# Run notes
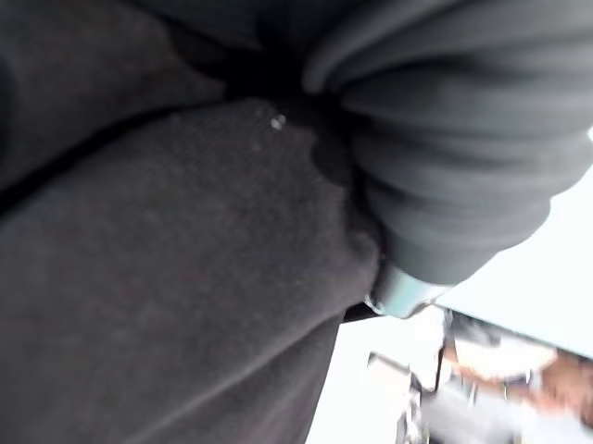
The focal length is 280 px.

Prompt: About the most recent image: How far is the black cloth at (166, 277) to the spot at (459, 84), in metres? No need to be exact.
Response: Around 0.07 meters, point to point.

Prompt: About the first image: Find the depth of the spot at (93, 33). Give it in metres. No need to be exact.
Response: The depth is 0.06 meters.

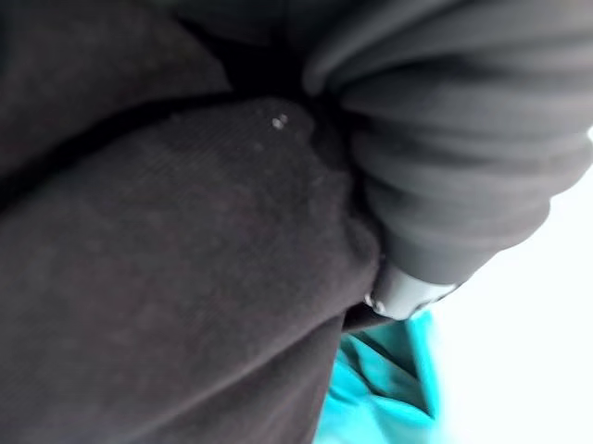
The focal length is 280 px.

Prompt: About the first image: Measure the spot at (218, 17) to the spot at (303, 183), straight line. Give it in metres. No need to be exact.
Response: Around 0.04 meters.

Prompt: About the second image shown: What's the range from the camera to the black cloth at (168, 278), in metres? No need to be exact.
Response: Somewhere near 0.06 meters.

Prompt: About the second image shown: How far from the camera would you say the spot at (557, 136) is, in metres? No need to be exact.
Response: Approximately 0.06 meters.

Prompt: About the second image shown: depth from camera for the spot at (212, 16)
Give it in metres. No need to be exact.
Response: Approximately 0.06 meters.

